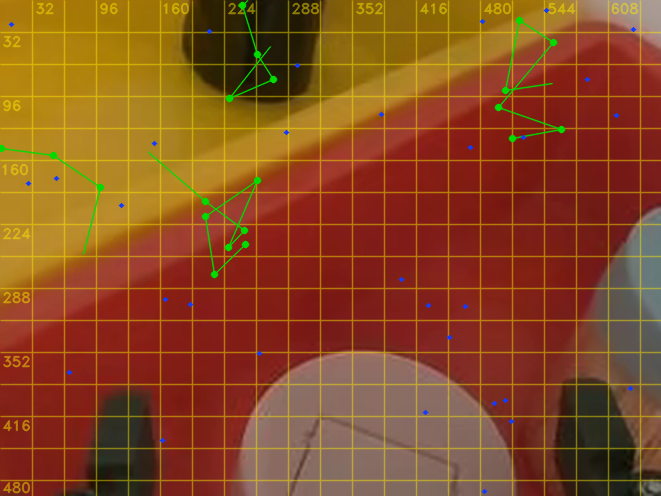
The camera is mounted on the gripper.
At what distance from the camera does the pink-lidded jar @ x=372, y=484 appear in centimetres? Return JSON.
{"answer_cm": 16.3}
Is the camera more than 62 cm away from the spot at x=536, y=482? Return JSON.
{"answer": false}
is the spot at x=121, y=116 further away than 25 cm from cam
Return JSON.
{"answer": true}
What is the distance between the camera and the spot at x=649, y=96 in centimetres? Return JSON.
{"answer_cm": 27.7}
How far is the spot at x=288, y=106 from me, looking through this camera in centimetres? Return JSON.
{"answer_cm": 33.3}
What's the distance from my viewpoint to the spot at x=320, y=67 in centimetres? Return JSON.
{"answer_cm": 34.7}
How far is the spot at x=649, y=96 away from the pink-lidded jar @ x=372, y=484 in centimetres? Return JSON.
{"answer_cm": 16.5}
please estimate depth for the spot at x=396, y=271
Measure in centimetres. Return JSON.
{"answer_cm": 28.4}
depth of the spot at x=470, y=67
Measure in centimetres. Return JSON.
{"answer_cm": 26.3}
